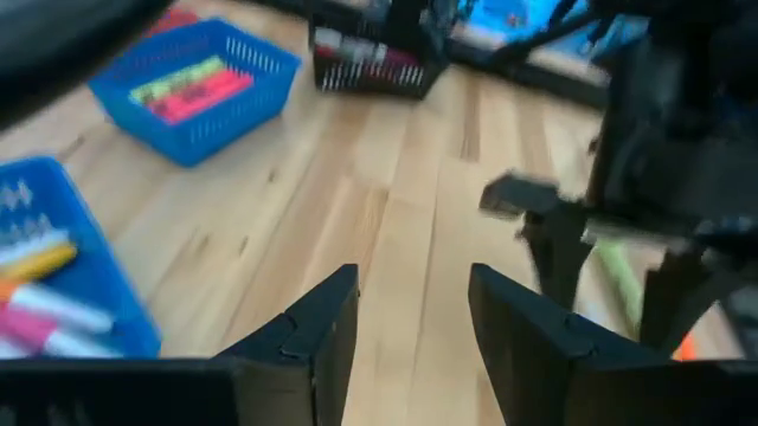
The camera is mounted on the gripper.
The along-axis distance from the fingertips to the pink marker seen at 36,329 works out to 2.9 inches.
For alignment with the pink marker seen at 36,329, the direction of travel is left.
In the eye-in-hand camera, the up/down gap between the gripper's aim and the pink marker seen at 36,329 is 2.8 inches down.
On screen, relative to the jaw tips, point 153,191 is higher.
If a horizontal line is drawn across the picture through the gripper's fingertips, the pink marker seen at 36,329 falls below it.
